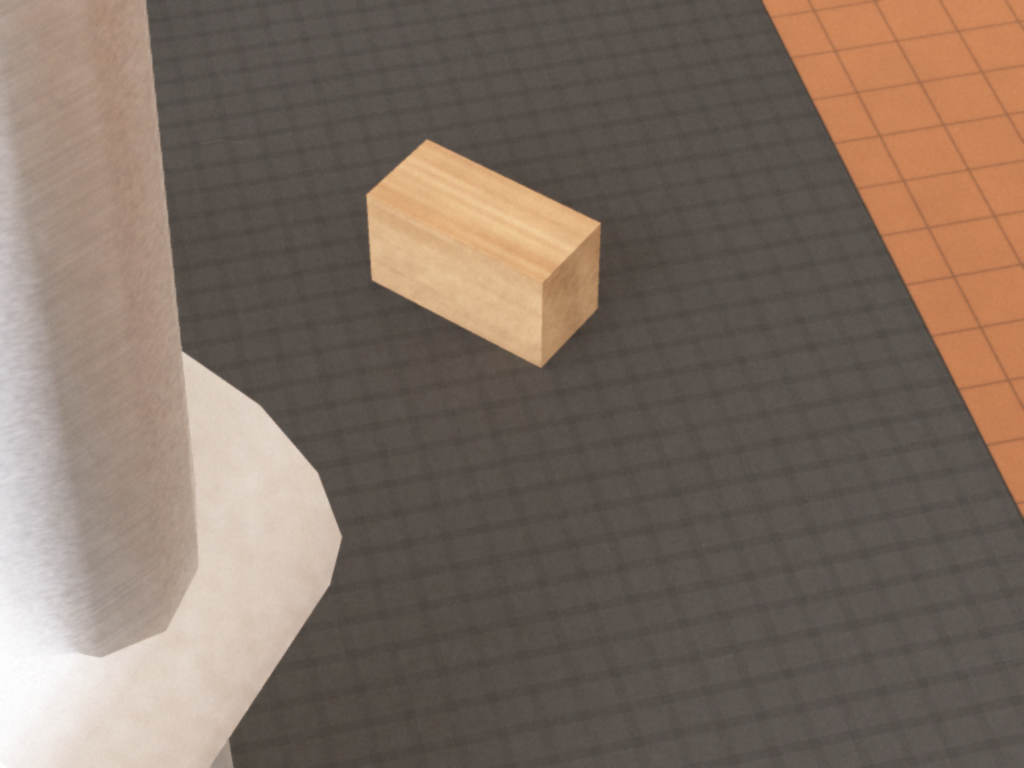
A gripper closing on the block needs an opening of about 0.044 metres.
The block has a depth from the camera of 0.633 metres.
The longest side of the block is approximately 0.074 metres.
